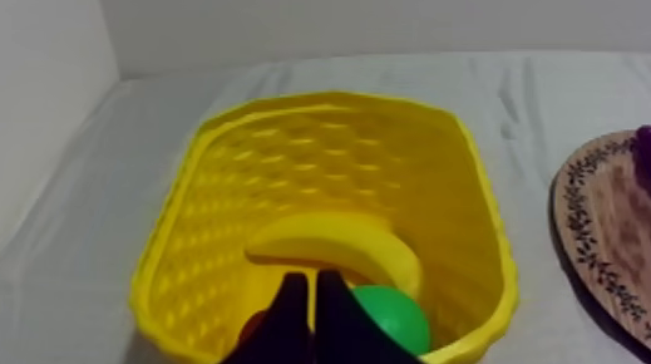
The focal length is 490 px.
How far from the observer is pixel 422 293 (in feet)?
1.05

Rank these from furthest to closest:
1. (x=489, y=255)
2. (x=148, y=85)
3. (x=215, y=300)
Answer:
(x=148, y=85), (x=215, y=300), (x=489, y=255)

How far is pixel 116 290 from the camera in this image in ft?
1.21

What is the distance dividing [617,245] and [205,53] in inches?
22.78

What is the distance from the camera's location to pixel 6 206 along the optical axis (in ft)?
1.40

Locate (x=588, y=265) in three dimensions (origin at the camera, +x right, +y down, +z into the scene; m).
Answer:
(0.196, 0.062, 0.319)

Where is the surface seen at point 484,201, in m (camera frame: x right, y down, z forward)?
(0.093, 0.011, 0.274)

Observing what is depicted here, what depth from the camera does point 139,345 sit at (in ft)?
1.06

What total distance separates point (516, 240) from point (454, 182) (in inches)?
3.64

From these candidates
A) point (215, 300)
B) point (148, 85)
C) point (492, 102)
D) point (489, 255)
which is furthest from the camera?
point (148, 85)

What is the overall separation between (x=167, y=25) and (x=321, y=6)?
224 mm

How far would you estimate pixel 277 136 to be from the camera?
1.209 ft

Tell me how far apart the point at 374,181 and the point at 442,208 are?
0.213 feet

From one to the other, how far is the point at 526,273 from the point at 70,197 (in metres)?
0.45

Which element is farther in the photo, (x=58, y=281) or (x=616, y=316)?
(x=58, y=281)

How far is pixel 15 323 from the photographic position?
343 millimetres

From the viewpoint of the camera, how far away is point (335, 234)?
35.8 centimetres

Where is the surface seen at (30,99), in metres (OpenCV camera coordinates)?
(-0.335, -0.094, 0.474)

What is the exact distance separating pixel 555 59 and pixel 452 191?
15.36 inches

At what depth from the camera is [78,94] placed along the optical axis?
0.57 m

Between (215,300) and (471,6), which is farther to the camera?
(471,6)

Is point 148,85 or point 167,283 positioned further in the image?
point 148,85

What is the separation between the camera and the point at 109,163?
20.30 inches
